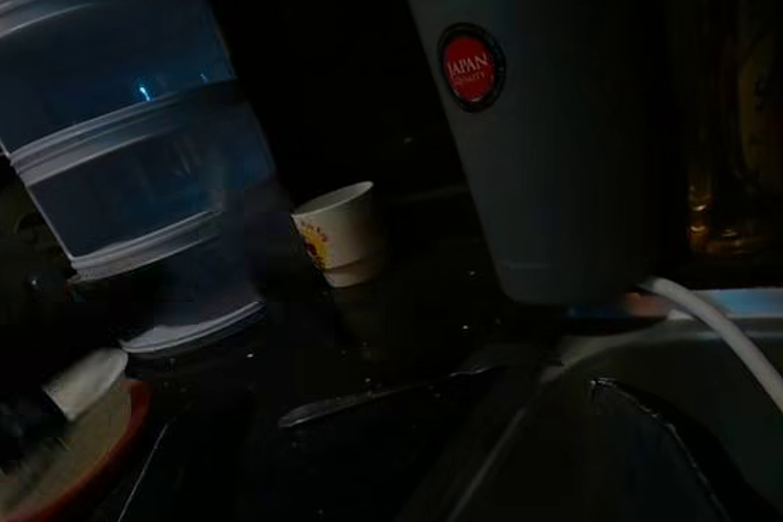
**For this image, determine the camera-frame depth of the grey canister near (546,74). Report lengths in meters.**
0.296 m from the camera.

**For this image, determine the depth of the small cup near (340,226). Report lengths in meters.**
0.516 m from the camera.

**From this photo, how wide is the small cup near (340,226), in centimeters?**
That'd be about 7.4 cm.

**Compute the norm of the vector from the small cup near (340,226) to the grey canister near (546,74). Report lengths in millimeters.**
It's about 257 mm.

